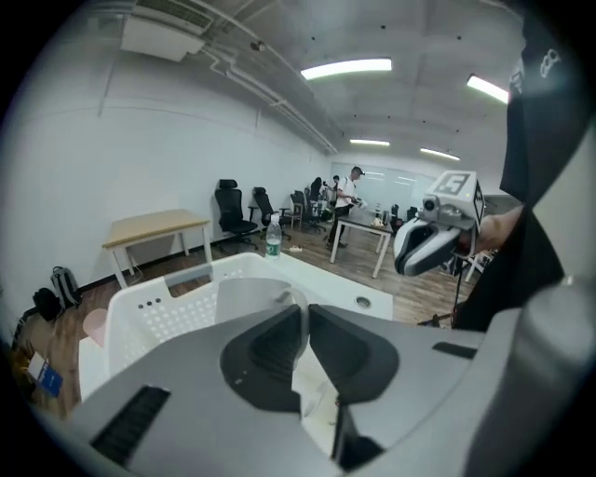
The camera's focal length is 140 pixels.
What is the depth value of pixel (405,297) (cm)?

158.8 centimeters.

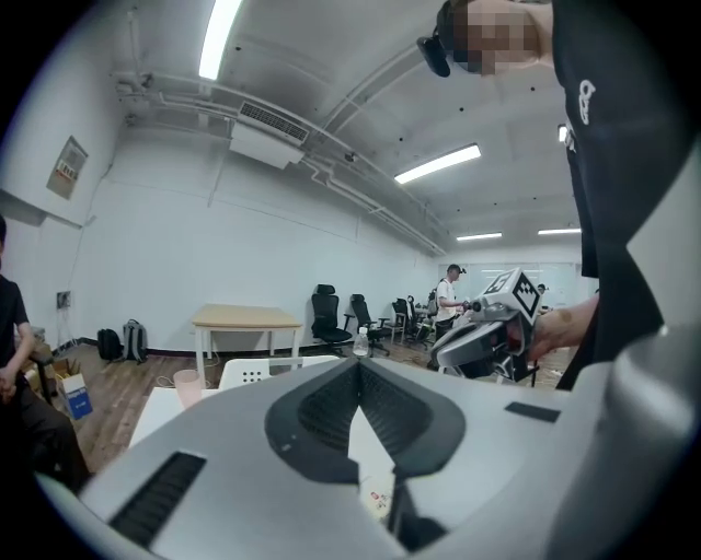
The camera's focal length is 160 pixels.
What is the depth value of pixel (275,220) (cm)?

234.7 centimeters.

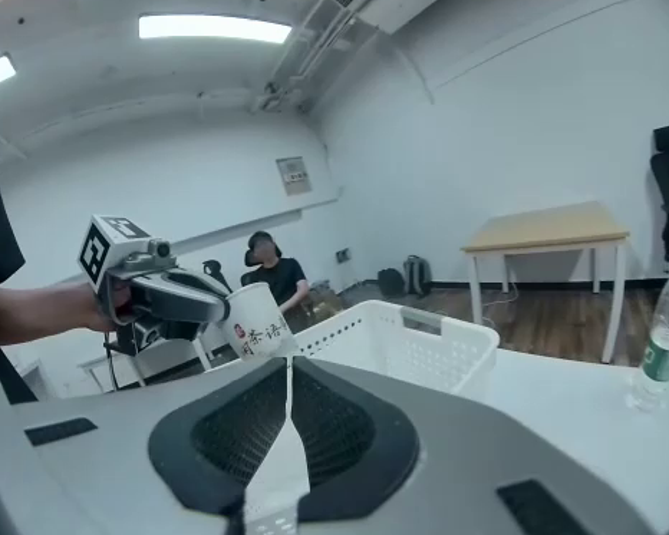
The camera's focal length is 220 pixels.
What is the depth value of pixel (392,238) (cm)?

299.3 centimeters.

